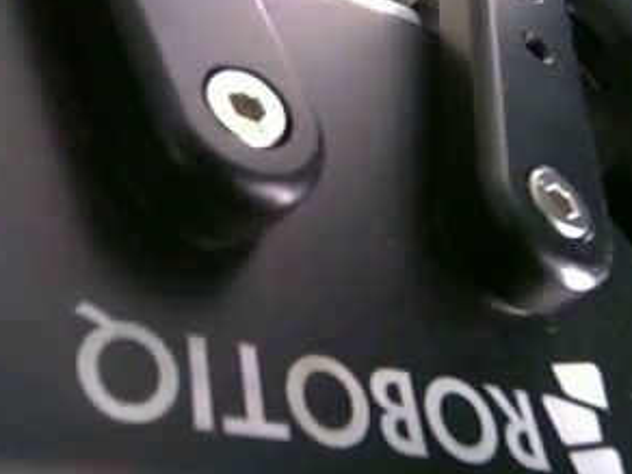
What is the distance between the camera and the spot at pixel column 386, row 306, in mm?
approximately 83 mm
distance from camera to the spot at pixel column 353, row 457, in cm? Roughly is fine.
approximately 7 cm
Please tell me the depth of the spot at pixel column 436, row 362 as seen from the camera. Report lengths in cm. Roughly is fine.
approximately 8 cm
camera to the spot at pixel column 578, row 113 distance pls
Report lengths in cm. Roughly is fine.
approximately 11 cm
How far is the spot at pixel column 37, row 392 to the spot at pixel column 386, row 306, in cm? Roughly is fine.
approximately 4 cm
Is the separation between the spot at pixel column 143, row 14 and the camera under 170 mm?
yes
